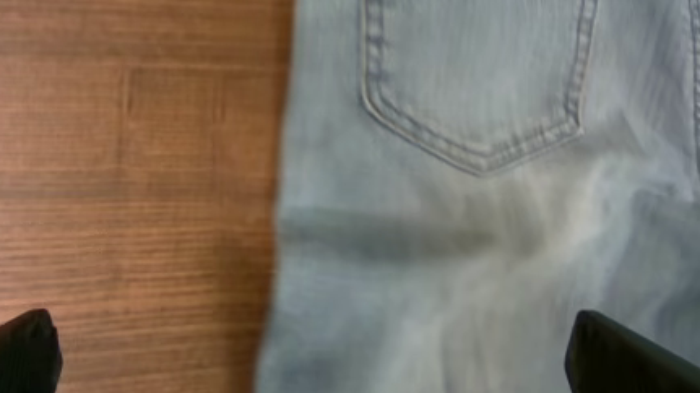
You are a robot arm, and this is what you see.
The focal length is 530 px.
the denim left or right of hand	right
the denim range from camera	26.6 cm
